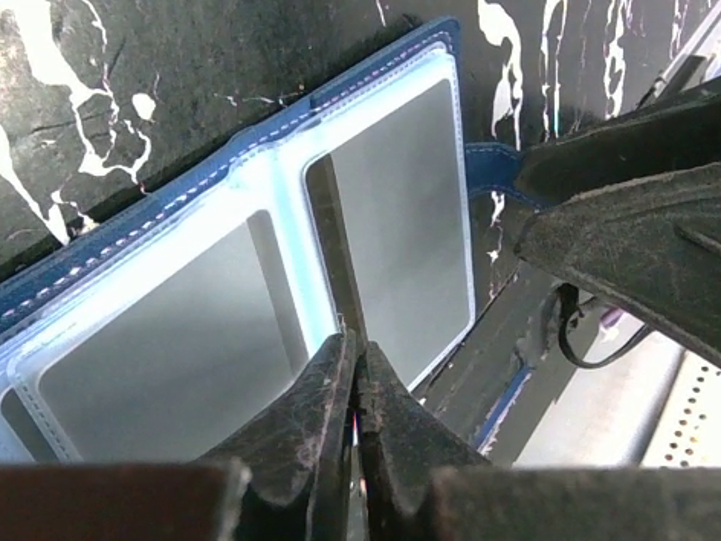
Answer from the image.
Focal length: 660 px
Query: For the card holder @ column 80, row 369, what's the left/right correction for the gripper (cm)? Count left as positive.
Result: 4.3
